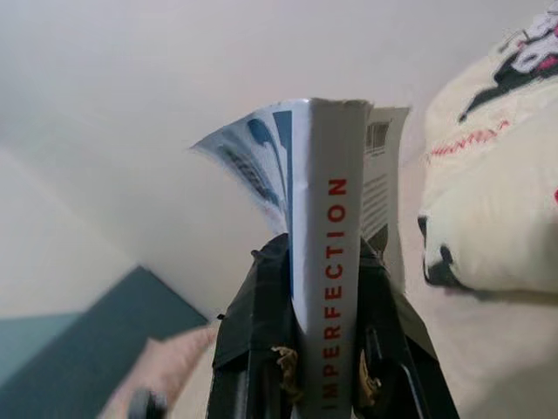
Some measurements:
Looking at this photo, what's the depth of pixel 521,271? Use mm. 229 mm
Looking at this photo, what's the depth of pixel 329,264? Use mm. 66 mm
Looking at this photo, what's the depth of pixel 539,152? Use mm. 241 mm
Looking at this photo, what's the depth of pixel 441,127? Use mm. 664 mm
Looking at this photo, what's the depth of pixel 290,360? Use mm. 61 mm
